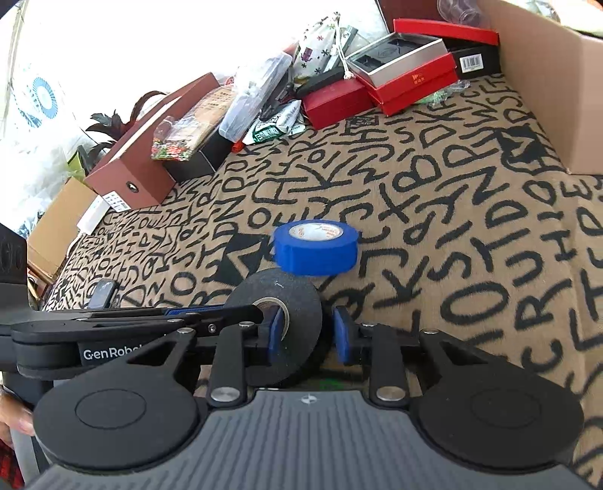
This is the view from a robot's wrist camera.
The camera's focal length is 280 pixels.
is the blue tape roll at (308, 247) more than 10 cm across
No
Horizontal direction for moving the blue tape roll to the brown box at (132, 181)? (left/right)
Left
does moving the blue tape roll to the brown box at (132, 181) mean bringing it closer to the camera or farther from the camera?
Farther
